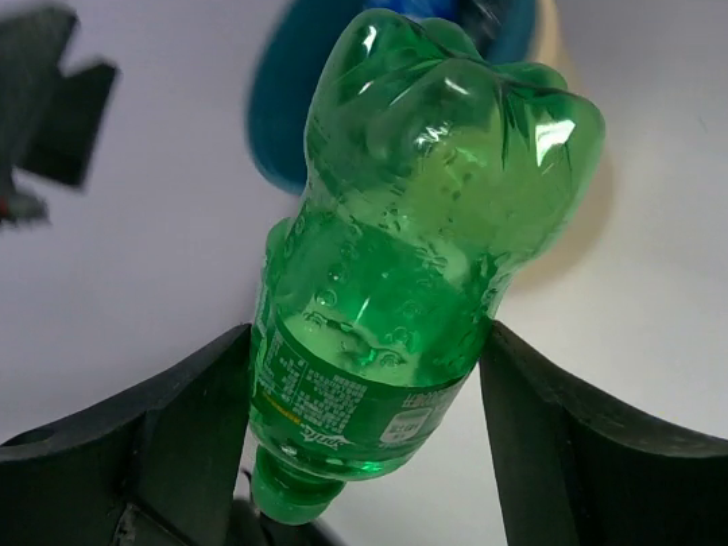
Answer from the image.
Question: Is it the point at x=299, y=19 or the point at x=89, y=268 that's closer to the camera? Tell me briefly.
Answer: The point at x=299, y=19 is nearer the lens.

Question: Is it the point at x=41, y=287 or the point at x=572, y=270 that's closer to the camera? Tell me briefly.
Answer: The point at x=572, y=270 is nearer the lens.

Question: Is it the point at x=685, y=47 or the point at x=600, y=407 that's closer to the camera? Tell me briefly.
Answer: The point at x=600, y=407 is nearer the lens.

